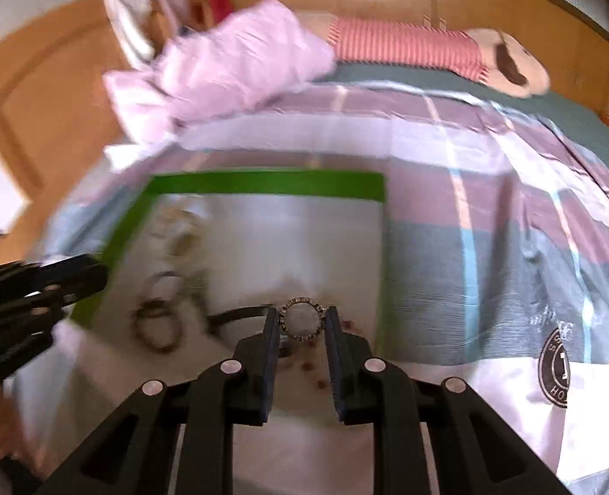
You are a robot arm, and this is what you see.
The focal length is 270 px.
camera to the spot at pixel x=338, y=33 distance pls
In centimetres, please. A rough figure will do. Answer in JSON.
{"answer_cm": 65}

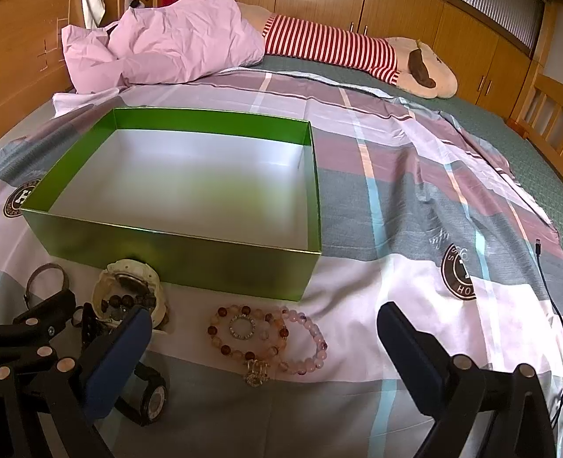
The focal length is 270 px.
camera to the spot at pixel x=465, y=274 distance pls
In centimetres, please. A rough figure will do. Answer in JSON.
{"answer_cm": 26}

